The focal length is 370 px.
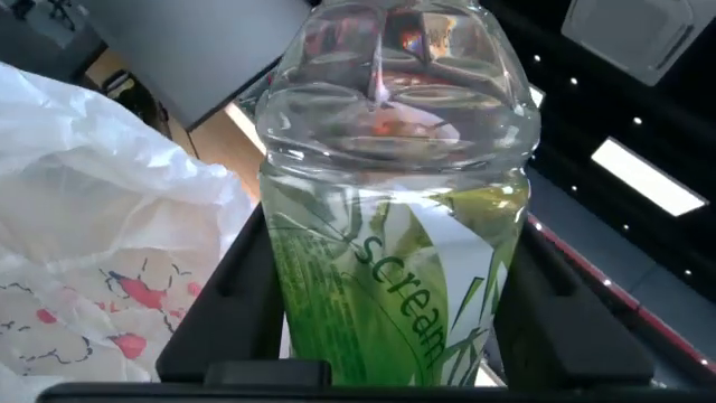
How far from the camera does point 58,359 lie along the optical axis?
0.754 feet

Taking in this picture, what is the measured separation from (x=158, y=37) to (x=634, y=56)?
331.9 centimetres

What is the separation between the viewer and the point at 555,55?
341.4cm

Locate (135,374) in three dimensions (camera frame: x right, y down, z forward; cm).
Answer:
(-15.9, 12.4, 26.2)

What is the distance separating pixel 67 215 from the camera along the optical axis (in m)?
0.250

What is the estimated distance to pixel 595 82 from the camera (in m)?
3.315

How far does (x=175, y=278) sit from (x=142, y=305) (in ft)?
0.225

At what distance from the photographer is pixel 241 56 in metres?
0.579

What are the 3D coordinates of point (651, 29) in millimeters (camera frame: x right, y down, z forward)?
(2005, -1177, 2466)

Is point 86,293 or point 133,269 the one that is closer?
point 86,293

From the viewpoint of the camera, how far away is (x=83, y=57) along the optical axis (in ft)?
1.963

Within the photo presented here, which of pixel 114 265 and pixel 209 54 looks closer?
pixel 114 265

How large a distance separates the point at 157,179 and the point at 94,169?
42 millimetres

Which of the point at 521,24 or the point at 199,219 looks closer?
the point at 199,219

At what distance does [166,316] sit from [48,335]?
9.9cm

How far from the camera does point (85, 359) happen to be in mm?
247

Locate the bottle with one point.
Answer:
(391, 213)

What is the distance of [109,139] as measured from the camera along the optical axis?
0.775 ft
